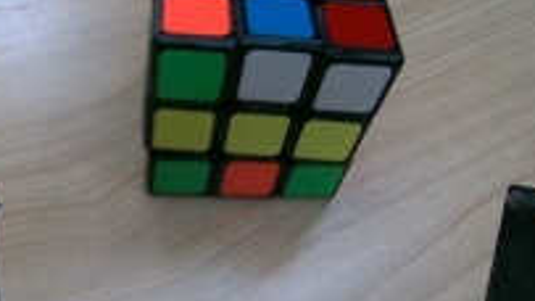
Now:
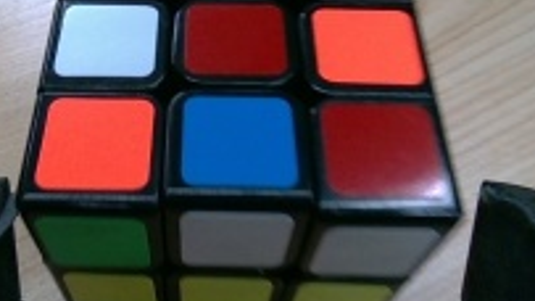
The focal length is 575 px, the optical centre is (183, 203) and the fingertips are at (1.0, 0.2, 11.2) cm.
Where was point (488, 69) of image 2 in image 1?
[417, 40]
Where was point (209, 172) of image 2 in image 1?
[261, 32]
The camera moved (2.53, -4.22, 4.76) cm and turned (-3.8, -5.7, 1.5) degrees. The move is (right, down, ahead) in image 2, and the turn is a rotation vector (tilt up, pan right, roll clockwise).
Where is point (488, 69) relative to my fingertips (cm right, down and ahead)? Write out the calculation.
Match in image 1: (417, 40)
Lens distortion: small
With the camera's turn undone = (417, 40) rotated by (3.8, 5.7, -1.5) degrees = (488, -18)
Disparity in y = -18 − 69 = -87 px
Pixels from centre = -18 − 203 = -221 px
Depth = (focal length × move down − pixels from centre × move ahead) / disparity = (575 × (-4.22) − (-221) × 4.76) / (-87) = (-2426.5 − (-1051.96)) / (-87) = -1374.54 / (-87) = 15.8 cm
Right of the camera = (x − centre x) × depth / focal length = (488 − 183) × 15.8 / 575 = 8.4 cm
Down from the camera = (y − centre y) × depth / focal length = (69 − 203) × 15.8 / 575 = -3.7 cm
Offset = (right, down, depth) − fingertips = (8.4, -3.7, 15.8) − (1.0, 0.2, 11.2) = (7.4, -3.9, 4.6) cm
Between the fingers? no
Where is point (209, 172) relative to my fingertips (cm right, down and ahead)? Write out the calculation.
Match in image 1: (261, 32)
Lens distortion: small
With the camera's turn undone = (261, 32) rotated by (3.8, 5.7, -1.5) degrees = (318, -17)
Disparity in y = -17 − 172 = -189 px
Pixels from centre = -17 − 203 = -220 px
Depth = (focal length × move down − pixels from centre × move ahead) / disparity = (575 × (-4.22) − (-220) × 4.76) / (-189) = (-2426.5 − (-1047.2)) / (-189) = -1379.3 / (-189) = 7.3 cm
Right of the camera = (x − centre x) × depth / focal length = (209 − 183) × 7.3 / 575 = 0.3 cm
Down from the camera = (y − centre y) × depth / focal length = (172 − 203) × 7.3 / 575 = -0.4 cm
Offset = (right, down, depth) − fingertips = (0.3, -0.4, 7.3) − (1.0, 0.2, 11.2) = (-0.7, -0.6, -3.9) cm
Between the fingers? maybe
